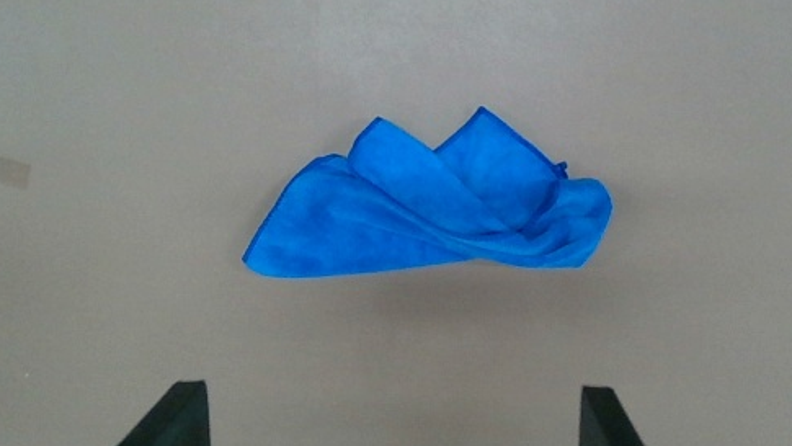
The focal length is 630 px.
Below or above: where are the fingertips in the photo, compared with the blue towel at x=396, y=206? In the photo, the fingertips are below the blue towel at x=396, y=206.
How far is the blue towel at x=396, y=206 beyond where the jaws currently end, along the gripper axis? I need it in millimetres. The blue towel at x=396, y=206: 380 millimetres.
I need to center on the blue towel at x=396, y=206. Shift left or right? The blue towel at x=396, y=206? left.
